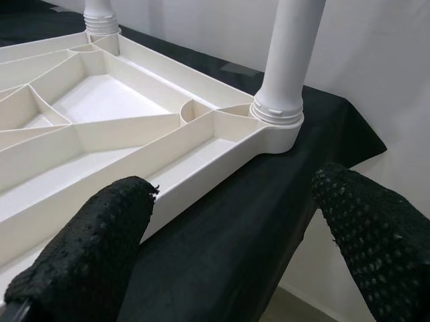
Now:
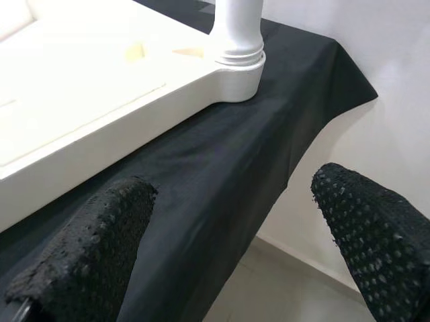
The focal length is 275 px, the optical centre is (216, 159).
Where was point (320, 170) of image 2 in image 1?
on the gripper
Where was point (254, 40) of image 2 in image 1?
[296, 103]
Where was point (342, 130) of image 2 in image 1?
hidden
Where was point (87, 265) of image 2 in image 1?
on the gripper
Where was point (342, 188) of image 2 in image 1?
on the gripper
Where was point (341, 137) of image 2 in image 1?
hidden
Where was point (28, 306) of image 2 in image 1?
on the gripper
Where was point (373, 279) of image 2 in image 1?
on the gripper
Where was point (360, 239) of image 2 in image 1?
on the gripper
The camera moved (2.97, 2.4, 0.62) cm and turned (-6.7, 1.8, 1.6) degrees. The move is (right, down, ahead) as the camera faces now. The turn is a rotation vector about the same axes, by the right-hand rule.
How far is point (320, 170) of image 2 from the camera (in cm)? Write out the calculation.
Match in image 1: it moves with the camera, so can't triangulate
Depth ~ 10.1 cm
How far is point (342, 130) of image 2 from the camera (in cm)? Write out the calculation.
Match in image 1: hidden, so can't triangulate
Depth ~ 48.2 cm
